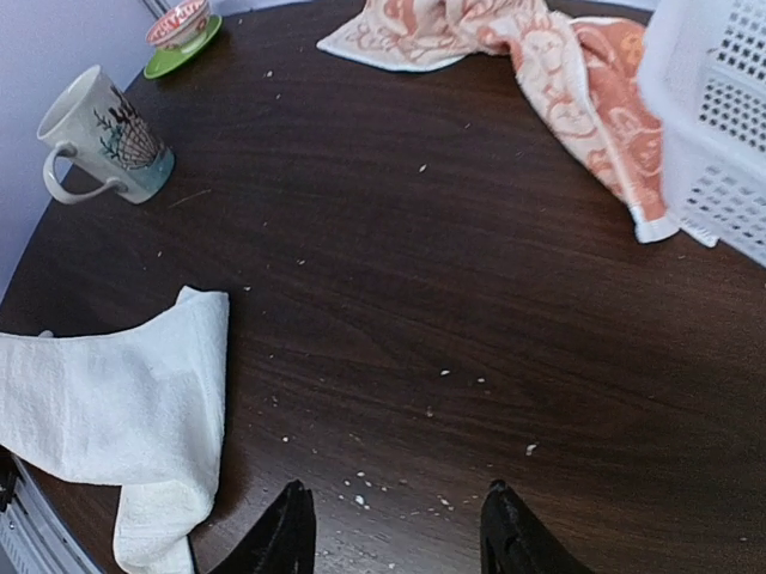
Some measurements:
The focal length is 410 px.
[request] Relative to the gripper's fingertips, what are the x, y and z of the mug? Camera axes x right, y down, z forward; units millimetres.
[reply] [-269, -197, 186]
